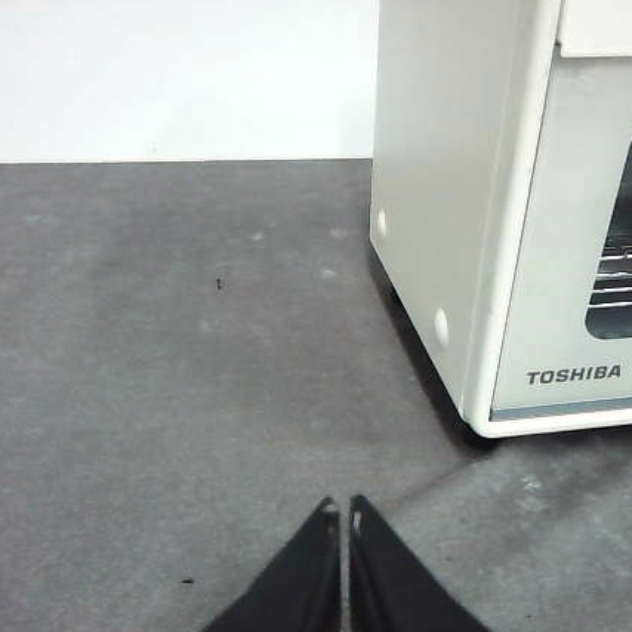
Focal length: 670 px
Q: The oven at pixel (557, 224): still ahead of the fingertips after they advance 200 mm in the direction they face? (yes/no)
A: No.
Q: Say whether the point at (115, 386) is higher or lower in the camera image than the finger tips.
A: The point at (115, 386) is higher in the camera image.
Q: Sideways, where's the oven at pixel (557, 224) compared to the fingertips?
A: That's 74 mm to the right.
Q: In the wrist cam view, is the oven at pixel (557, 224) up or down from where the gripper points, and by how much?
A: Shift 32 mm up to line up.
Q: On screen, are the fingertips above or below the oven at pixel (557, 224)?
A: The fingertips appear below the oven at pixel (557, 224) in the 2D image.
